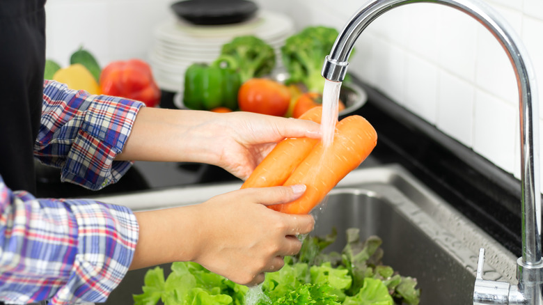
camera depth of the red bell pepper at (130, 81) - 1.59 metres.
the broccoli at (308, 56)–pixel (43, 188) distance - 0.50 metres.
distance from camera to the broccoli at (308, 56) - 1.63 metres.
the carrot at (330, 163) depth - 1.15 metres.
depth to the green bell pepper at (210, 87) - 1.56 metres.
